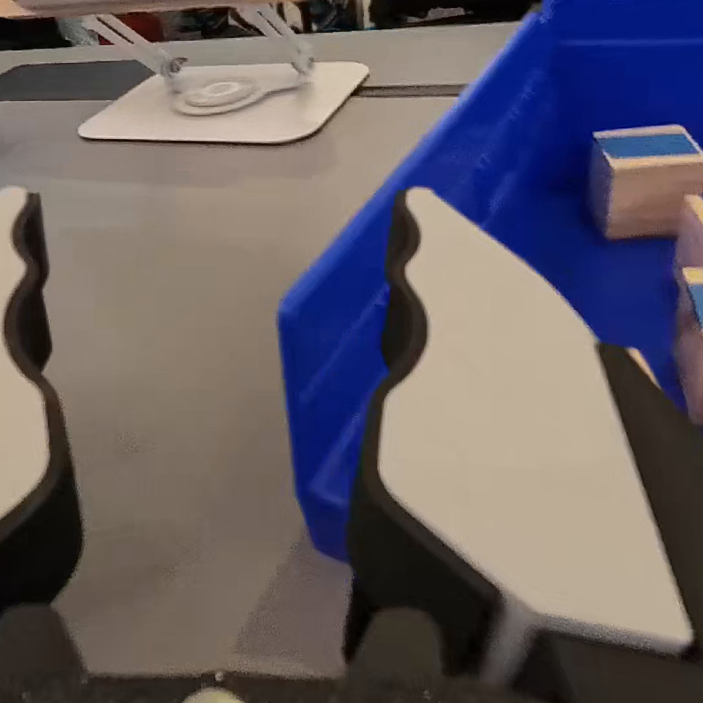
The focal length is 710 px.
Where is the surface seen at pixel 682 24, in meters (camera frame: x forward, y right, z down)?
(0.350, 0.151, -0.157)

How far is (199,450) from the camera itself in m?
0.286

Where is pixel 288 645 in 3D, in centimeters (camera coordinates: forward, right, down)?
(22.5, -2.2, 8.4)

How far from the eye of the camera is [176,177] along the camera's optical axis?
486 millimetres

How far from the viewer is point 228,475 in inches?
10.87

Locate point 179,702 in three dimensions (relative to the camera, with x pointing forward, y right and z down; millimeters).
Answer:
(54, -13, 25)

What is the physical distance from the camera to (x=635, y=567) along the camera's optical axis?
74 millimetres

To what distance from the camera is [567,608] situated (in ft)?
0.228

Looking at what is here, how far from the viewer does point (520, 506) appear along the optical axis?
77mm

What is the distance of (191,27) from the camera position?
3522mm

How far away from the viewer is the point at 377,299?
22.3 centimetres

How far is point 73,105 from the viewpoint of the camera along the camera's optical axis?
63.8cm
